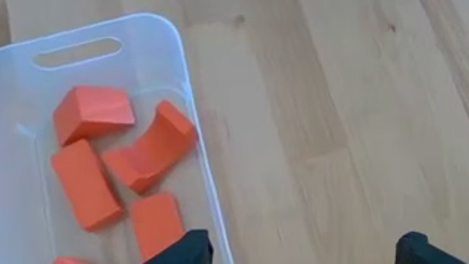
Set the gripper width for the block at (75, 162): how wide is it? Roughly is fine. -> ~1 inch
